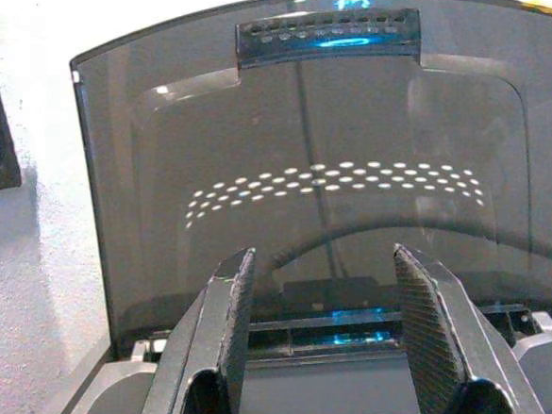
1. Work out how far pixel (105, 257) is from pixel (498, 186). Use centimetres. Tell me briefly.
The real-world distance between pixel (105, 257) and pixel (498, 186) is approximately 34.0 centimeters.
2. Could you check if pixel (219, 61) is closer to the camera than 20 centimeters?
no
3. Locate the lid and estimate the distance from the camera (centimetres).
(347, 127), 31.6 centimeters
